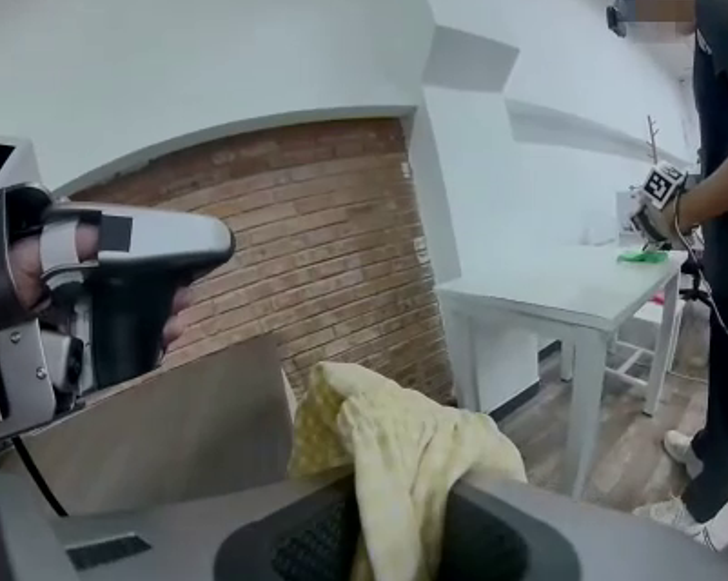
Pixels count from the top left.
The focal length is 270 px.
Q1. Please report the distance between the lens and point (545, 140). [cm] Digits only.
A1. 131.9

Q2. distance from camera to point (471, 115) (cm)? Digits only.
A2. 91.6

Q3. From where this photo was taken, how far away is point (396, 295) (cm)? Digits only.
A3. 109.7

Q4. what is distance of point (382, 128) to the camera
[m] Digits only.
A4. 1.015

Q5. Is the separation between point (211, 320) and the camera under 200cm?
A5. Yes

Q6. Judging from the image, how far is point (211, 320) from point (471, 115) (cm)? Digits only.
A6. 117.2

